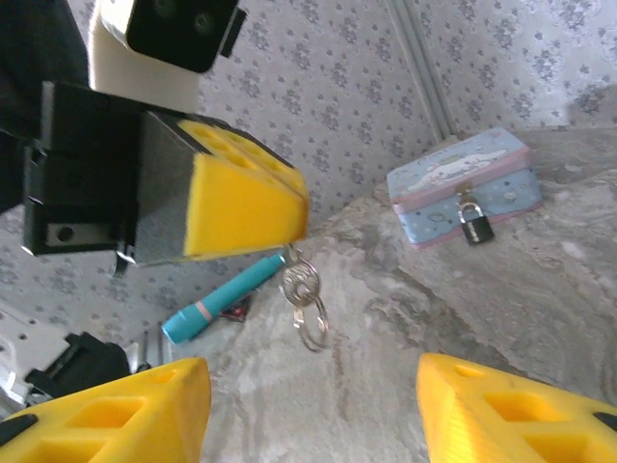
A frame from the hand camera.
For my depth test, please say which of the tin seen at column 453, row 184 and the spot at pixel column 580, row 308 is the farther object.
Answer: tin seen at column 453, row 184
Quick one: depth of the padlock seen at column 474, row 229 in inches?
Answer: 17.9
Is the spot at pixel column 530, row 282 in excess of 7.5 inches from the lens? True or false?
Answer: true
The spot at pixel column 184, row 169 or the spot at pixel column 419, row 296: which one is farther away from the camera?
Answer: spot at pixel column 419, row 296
Judging from the image, how far is the tin seen at column 453, row 184 from the padlock seen at column 474, row 229 in inches?
Answer: 2.3
Which one is closer up, the spot at pixel column 97, row 113 or the spot at pixel column 475, row 72?
Answer: spot at pixel column 97, row 113
distance the spot at pixel column 419, row 296 and the spot at pixel column 475, row 72
(Unit: inches)
Answer: 19.1
